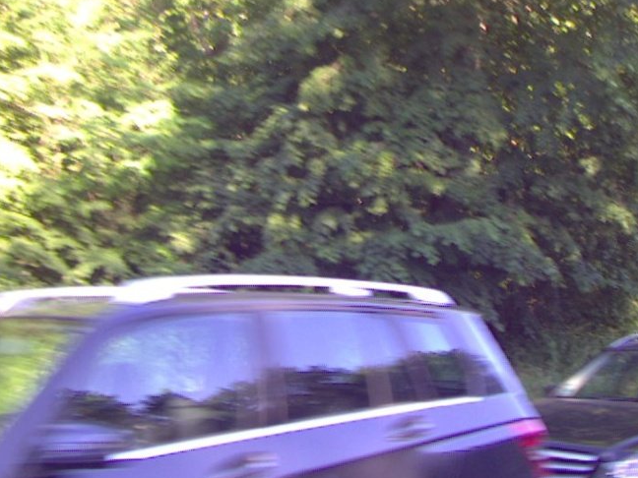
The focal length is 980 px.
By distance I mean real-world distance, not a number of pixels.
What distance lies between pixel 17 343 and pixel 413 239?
10612 millimetres

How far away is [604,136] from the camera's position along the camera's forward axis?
14.6 m

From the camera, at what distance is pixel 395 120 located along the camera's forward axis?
47.7ft

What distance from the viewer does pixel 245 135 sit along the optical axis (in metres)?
16.2

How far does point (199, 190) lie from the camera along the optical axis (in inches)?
619

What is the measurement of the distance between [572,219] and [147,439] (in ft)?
43.0

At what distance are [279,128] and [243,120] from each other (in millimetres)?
1915

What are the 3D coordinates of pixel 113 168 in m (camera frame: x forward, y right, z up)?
(15.44, -3.28, 1.07)

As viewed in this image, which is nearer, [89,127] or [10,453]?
[10,453]

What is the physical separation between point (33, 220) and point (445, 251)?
20.9ft

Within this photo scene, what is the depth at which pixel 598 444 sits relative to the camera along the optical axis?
6099mm

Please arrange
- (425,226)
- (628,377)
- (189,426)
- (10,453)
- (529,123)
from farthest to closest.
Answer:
(529,123), (425,226), (628,377), (10,453), (189,426)

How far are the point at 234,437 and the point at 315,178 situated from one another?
12.5 metres

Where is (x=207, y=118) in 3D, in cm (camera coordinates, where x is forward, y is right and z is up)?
(1572, -181, 184)

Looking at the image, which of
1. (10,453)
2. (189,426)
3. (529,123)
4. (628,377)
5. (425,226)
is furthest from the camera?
(529,123)

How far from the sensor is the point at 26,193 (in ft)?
51.5

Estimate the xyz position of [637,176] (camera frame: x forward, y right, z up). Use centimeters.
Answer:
(1557, 488, 90)

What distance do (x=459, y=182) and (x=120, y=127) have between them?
5914mm

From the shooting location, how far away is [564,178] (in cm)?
1481

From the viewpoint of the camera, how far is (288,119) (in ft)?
46.0

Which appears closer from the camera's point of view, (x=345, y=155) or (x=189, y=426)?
(x=189, y=426)

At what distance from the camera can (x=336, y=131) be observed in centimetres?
1492

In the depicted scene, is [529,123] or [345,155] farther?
[529,123]
